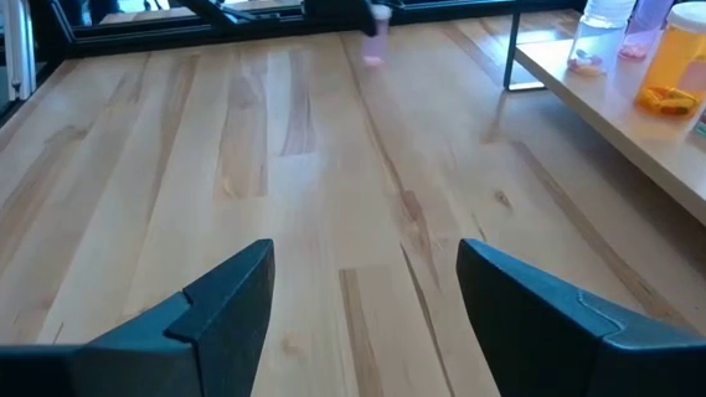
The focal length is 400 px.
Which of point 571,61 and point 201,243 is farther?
point 571,61

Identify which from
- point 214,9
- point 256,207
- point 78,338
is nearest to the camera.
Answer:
point 78,338

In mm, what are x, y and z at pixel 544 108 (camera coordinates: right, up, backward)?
(183, 86, -391)

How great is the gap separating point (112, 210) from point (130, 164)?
5.8 centimetres

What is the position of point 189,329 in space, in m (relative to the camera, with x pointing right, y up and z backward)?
(-0.025, -0.020, -0.060)

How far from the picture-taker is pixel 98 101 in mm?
430

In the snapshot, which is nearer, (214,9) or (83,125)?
(83,125)

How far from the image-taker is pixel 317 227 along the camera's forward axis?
282 mm

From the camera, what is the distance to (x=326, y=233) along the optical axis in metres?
0.277

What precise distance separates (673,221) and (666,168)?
48 millimetres

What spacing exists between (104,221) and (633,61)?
457 millimetres

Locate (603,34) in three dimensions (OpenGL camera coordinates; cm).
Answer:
(20.4, 13.4, -33.2)

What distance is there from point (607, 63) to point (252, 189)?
1.036ft

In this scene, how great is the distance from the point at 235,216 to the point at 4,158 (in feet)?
0.807

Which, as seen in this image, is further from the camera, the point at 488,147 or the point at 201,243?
the point at 488,147

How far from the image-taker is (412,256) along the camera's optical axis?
261 millimetres

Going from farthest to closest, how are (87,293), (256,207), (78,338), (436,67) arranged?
1. (436,67)
2. (256,207)
3. (87,293)
4. (78,338)

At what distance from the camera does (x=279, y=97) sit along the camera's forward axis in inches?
16.69

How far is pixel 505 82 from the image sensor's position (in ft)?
1.368

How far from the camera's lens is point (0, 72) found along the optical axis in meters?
0.487

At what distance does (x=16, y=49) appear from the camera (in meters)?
0.443

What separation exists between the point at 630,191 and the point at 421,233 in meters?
0.162

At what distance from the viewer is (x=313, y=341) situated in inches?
8.58
